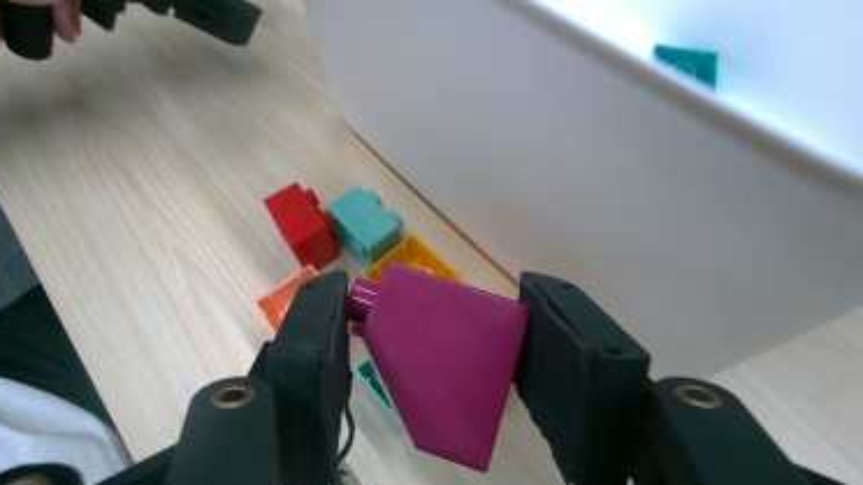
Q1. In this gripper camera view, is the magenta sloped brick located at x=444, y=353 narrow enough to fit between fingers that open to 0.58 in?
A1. no

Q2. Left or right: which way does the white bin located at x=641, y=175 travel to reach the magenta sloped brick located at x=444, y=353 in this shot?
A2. left

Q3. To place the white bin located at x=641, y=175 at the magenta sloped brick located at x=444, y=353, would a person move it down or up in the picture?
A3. down

